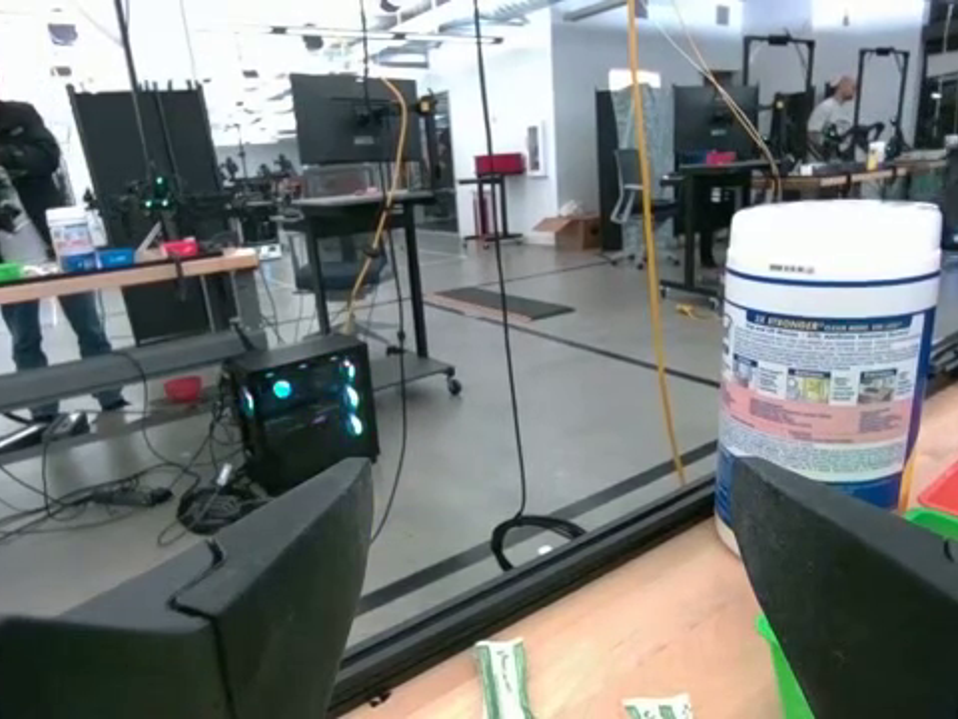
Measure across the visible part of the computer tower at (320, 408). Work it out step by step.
Physical size ≈ 40.3 cm
Edge pixels: (240, 429), (372, 395)
Size in pixels = √((372 − 240)² + (429 − 395)²) = 136 px
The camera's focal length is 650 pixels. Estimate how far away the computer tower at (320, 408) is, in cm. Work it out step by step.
Depth = focal length × physical size ÷ size in pixels = 650 × 40.3 ÷ 136 = 192.6 cm
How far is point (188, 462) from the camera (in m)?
2.197
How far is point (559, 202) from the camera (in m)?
5.261
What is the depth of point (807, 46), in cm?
431.3
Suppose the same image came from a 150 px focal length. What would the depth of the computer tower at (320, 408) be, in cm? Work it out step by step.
Depth = focal length × physical size ÷ size in pixels = 150 × 40.3 ÷ 136 = 44.4 cm
